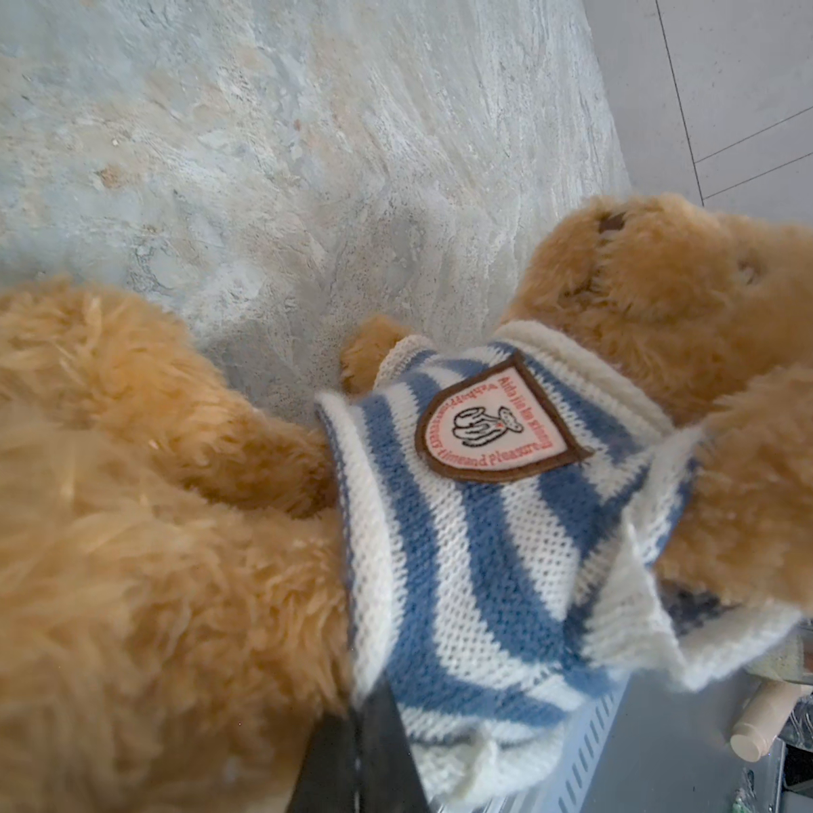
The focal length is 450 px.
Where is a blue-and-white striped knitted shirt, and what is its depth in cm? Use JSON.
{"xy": [511, 608], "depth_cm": 8.9}
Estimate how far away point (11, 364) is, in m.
0.091
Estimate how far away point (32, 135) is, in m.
0.143
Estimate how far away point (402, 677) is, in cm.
8.7
